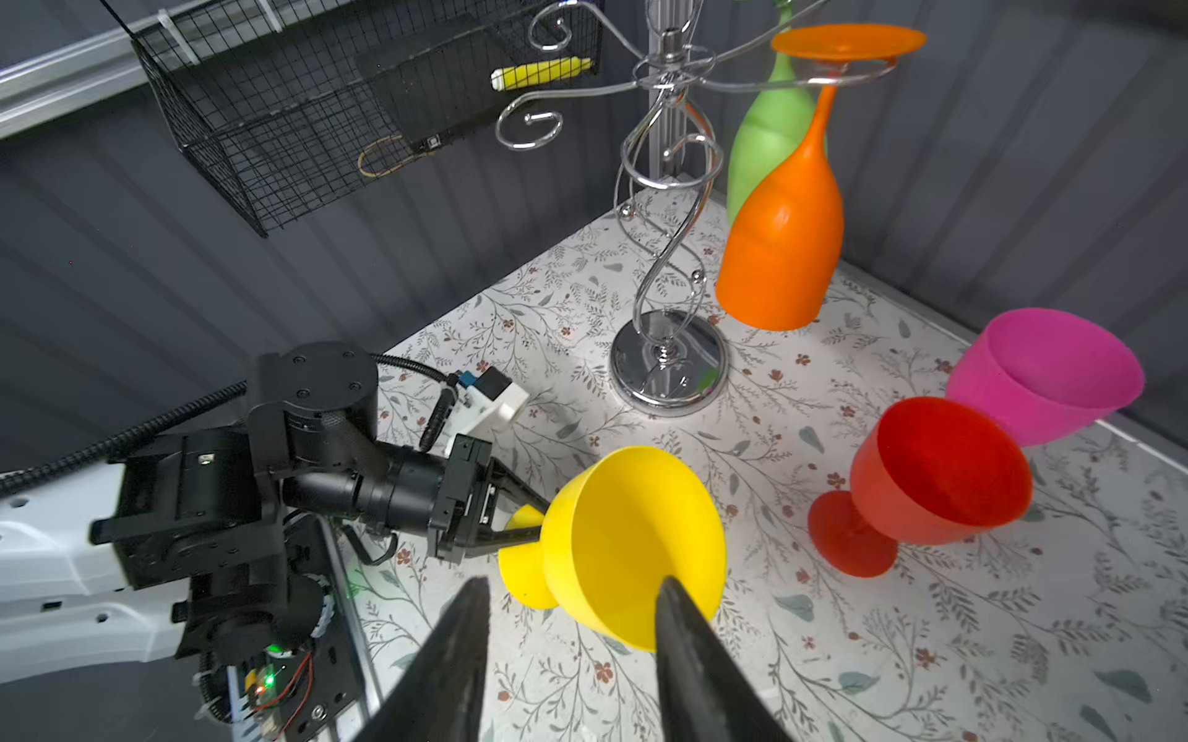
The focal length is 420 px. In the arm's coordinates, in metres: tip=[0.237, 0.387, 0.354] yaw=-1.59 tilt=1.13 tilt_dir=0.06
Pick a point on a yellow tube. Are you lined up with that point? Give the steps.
Yellow tube: pixel (538, 73)
Spot straight below the gripper: (631, 677)
Offset right in the picture ≈ -0.037 m
Offset up in the picture ≈ 0.435 m
Picture right, in the arm's axes = (cos(yaw), sin(yaw)) = (cos(-1.59), sin(-1.59)) = (-0.019, -1.000)
Picture up, in the arm's axes = (-sin(yaw), cos(yaw)) = (1.000, -0.019)
Move = offset right × picture right + offset up × picture up = -0.037 × (-0.019, -1.000) + 0.435 × (1.000, -0.019) = (0.436, 0.029) m
Goal = tip + move = (0.237, 0.387) + (0.436, 0.029) = (0.673, 0.416) m
Length of the move = √(0.436² + 0.029²) = 0.437 m
Lined up (within 0.02 m)? 0.437 ≥ 0.02, so no
